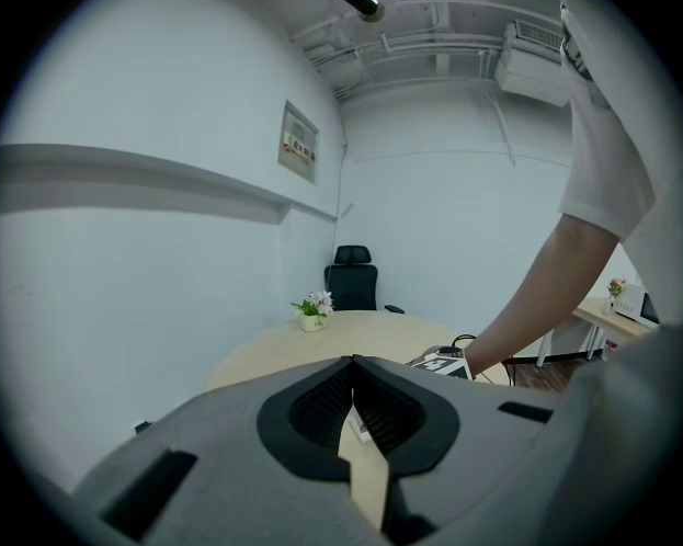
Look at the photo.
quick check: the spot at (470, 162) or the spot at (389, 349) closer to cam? the spot at (389, 349)
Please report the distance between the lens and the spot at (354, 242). 172.1cm
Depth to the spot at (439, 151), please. 126.7cm
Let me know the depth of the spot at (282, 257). 117.6cm
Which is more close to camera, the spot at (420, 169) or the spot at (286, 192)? the spot at (286, 192)
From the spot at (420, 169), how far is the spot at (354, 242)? 99.9cm
